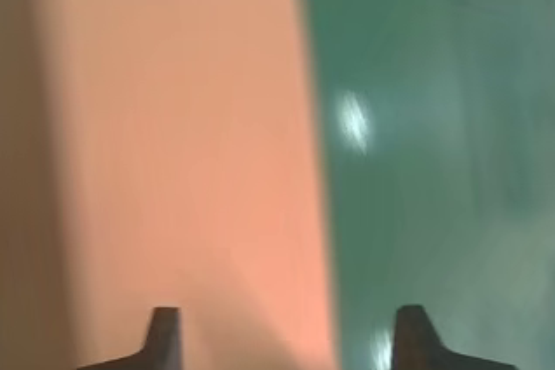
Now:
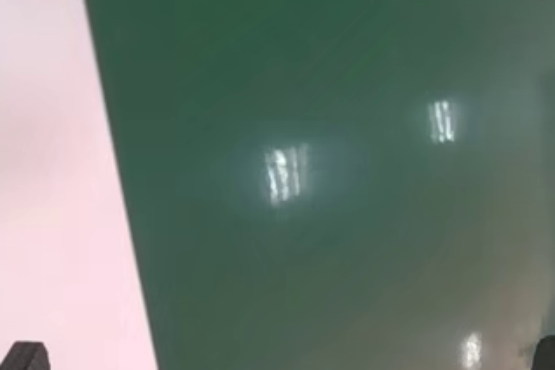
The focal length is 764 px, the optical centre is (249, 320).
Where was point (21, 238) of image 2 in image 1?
out of view
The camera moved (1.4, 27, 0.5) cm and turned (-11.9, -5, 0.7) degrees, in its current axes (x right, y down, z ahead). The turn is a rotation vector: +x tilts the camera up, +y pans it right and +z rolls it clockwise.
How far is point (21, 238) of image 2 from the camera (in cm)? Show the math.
Same point in image 1: out of view, so can't triangulate
Depth by eye ≈ 31.6 cm
